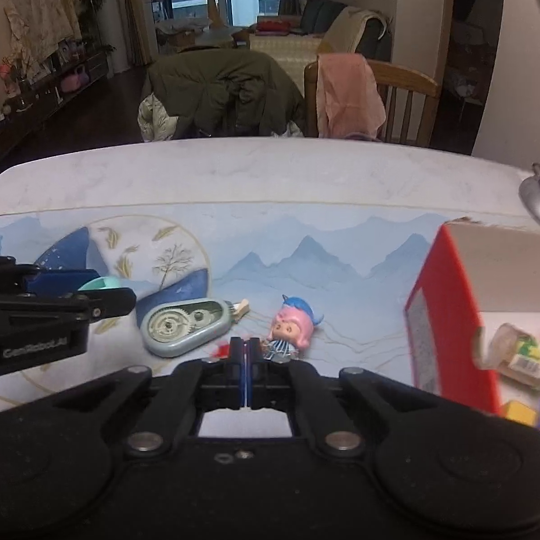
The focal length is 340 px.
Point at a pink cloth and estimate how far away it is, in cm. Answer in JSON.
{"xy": [347, 94], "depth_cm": 91.5}
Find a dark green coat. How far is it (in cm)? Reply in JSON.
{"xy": [226, 89], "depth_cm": 106.4}
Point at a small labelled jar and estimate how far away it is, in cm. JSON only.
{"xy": [523, 355], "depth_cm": 20.3}
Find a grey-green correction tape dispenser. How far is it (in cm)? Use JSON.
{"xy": [185, 326], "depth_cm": 28.5}
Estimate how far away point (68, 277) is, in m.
0.202
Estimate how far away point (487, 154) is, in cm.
84.4
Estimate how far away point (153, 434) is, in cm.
5.8
